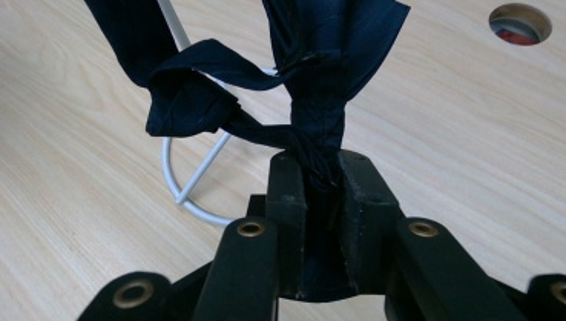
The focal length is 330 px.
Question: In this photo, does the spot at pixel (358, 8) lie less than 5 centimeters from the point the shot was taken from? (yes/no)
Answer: no

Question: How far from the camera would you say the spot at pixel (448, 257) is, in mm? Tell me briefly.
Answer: Measured from the camera, the spot at pixel (448, 257) is 62 millimeters away.

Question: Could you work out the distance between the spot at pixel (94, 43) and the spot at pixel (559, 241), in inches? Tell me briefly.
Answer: Straight-line distance, the spot at pixel (94, 43) to the spot at pixel (559, 241): 16.4 inches.

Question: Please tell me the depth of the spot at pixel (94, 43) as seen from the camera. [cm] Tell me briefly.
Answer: The depth of the spot at pixel (94, 43) is 33.0 centimeters.

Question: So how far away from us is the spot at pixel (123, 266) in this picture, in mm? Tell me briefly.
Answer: The spot at pixel (123, 266) has a depth from the camera of 234 millimeters.

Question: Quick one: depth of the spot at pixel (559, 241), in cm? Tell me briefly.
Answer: The camera sees the spot at pixel (559, 241) at a depth of 20.4 centimeters.

